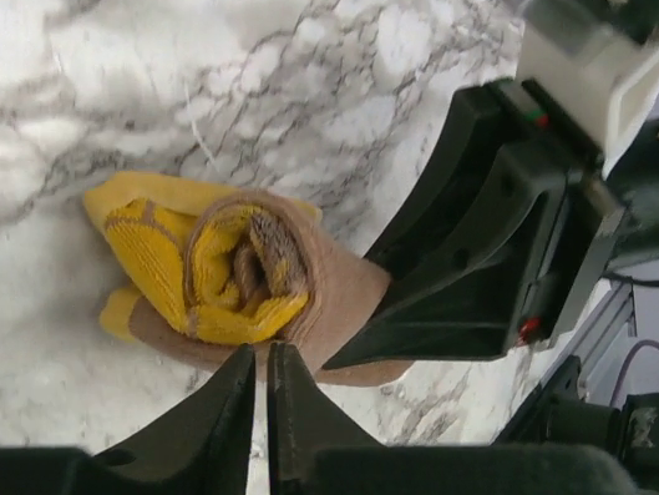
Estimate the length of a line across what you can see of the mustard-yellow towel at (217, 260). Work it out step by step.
True span ≈ 6.3 cm
Opposite edges: (116, 254), (300, 266)
Span in the image = √((300 − 116)² + (266 − 254)²) = 184 px
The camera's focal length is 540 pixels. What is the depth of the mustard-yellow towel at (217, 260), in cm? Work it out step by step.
Depth = focal length × true span ÷ span in the image = 540 × 6.3 ÷ 184 = 18.5 cm
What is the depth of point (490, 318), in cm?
22.2
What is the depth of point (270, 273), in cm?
17.1
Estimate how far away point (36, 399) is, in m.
0.199
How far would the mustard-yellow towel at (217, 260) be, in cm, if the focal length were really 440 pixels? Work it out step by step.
Depth = focal length × true span ÷ span in the image = 440 × 6.3 ÷ 184 = 15.1 cm
